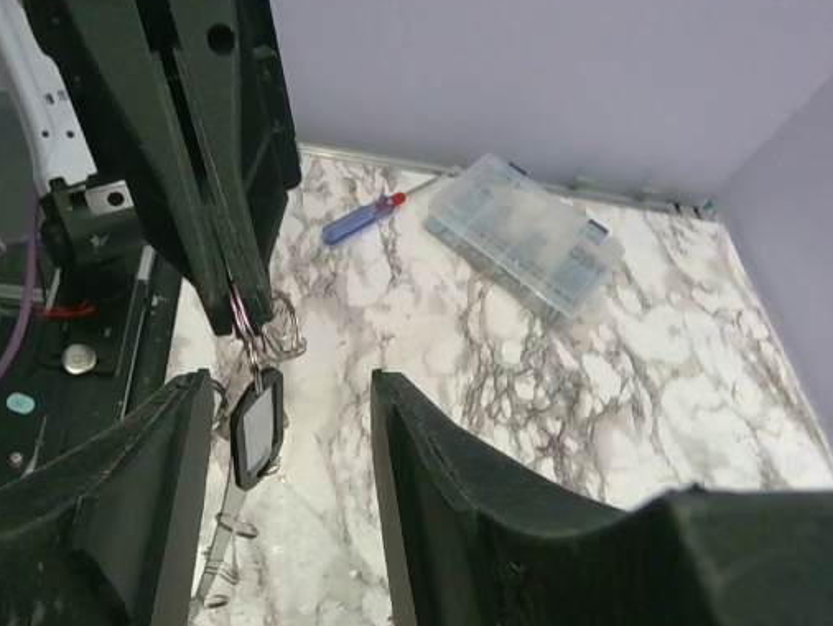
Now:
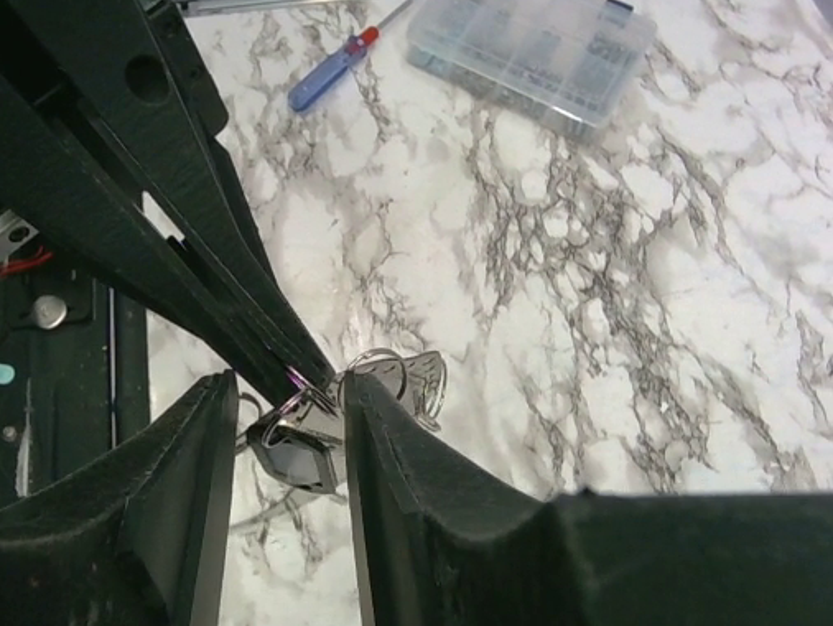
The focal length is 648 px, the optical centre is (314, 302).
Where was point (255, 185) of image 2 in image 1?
[281, 294]
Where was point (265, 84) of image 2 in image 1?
[304, 215]
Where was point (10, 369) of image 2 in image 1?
[31, 402]
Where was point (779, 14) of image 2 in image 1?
[715, 264]
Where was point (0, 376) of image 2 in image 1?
[20, 405]
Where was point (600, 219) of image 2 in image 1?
[560, 393]
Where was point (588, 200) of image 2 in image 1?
[553, 374]
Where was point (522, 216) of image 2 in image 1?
[498, 375]
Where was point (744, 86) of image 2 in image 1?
[684, 313]
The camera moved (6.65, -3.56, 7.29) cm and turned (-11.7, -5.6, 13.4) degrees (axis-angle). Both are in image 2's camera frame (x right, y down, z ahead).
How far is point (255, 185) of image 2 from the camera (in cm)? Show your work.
In image 1: (281, 294)
Lens distortion: small
Without the rotation = (281, 294) rotated by (11.7, 5.6, -13.4) degrees = (327, 161)
Parallax in x = 327 - 255 = 72 px
Pixels from centre = 327 - 314 = 13 px
Depth = (focal length × move right - pixels from centre × move ahead) / parallax = (648 × 6.65 - 13 × 7.29) / 72 = (4309.2 - 94.77) / 72 = 4214.43 / 72 = 58.5 cm
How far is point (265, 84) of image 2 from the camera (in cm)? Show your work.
In image 1: (304, 215)
Lens distortion: small
Without the rotation = (304, 215) rotated by (11.7, 5.6, -13.4) degrees = (331, 73)
Parallax in x = 331 - 265 = 66 px
Pixels from centre = 331 - 314 = 17 px
Depth = (focal length × move right - pixels from centre × move ahead) / parallax = (648 × 6.65 - 17 × 7.29) / 66 = (4309.2 - 123.93) / 66 = 4185.27 / 66 = 63.4 cm
